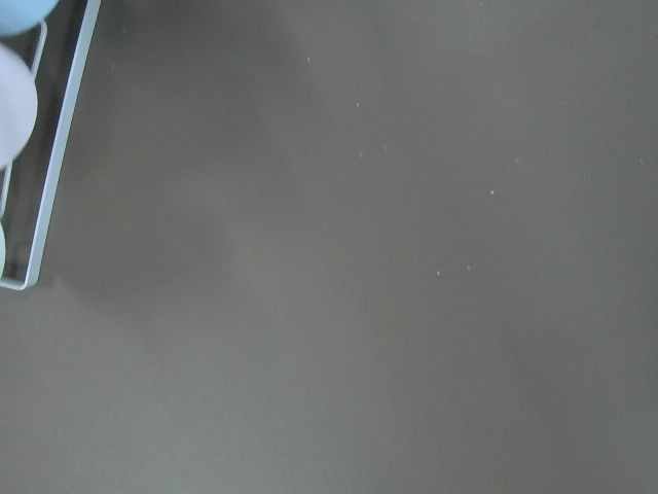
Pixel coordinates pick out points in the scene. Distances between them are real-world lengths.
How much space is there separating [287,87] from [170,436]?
27.6 centimetres

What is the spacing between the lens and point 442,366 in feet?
1.206

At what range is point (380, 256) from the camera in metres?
0.356

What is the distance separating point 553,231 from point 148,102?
0.309 metres

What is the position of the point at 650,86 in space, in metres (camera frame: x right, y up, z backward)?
(0.234, 0.119, -0.346)

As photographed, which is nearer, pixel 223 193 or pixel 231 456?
pixel 223 193

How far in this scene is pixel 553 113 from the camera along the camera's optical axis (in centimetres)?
34.6

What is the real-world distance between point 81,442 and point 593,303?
40.6 centimetres

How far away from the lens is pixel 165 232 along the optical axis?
34.8cm

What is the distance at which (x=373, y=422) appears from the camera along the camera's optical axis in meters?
0.371

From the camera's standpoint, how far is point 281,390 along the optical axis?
1.201 ft

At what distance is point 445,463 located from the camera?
14.86 inches

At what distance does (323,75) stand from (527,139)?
0.509 feet

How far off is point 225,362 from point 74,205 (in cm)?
15.8

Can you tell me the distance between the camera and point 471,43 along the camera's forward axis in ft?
1.110

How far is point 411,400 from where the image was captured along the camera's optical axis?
0.370m

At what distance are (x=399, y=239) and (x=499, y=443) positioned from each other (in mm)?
181

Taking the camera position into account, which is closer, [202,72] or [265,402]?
[202,72]

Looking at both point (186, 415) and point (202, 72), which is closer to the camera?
point (202, 72)

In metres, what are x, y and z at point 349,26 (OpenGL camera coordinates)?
(0.014, 0.156, -0.334)

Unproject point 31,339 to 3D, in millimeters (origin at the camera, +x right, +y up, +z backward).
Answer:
(-222, -66, -355)
